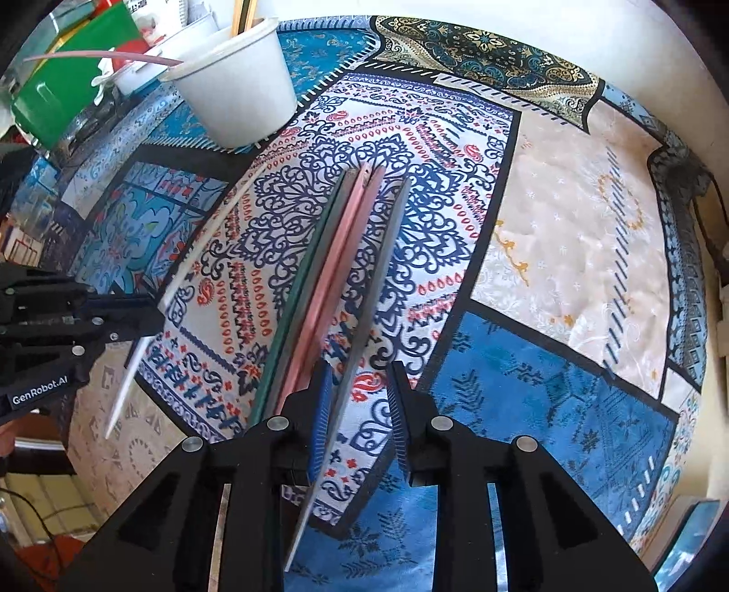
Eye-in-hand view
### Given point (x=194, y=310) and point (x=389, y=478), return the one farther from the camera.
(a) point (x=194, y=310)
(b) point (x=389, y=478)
a

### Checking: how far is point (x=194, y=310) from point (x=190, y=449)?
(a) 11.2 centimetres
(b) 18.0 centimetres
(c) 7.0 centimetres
a

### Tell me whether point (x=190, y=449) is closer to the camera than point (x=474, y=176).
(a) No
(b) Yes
b

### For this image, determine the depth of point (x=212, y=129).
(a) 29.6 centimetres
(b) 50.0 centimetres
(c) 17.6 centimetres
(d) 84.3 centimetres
c

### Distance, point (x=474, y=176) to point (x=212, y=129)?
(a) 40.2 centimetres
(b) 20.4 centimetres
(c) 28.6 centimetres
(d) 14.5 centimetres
b

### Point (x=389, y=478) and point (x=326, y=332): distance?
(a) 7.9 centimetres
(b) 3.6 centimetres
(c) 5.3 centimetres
a

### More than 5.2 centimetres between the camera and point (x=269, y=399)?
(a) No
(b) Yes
b

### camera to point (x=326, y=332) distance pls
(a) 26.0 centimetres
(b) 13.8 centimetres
b

